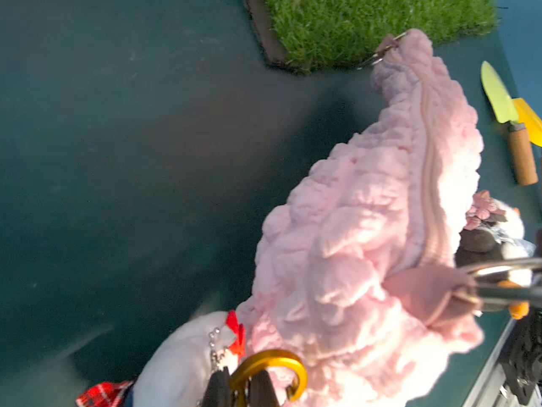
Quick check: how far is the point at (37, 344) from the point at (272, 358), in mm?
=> 117 mm
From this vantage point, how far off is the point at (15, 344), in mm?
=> 118 mm
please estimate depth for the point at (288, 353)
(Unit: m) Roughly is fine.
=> 0.09 m
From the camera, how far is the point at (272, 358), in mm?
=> 88 mm
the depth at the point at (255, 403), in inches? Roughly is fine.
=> 3 in
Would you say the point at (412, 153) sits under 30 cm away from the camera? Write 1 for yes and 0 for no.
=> 1
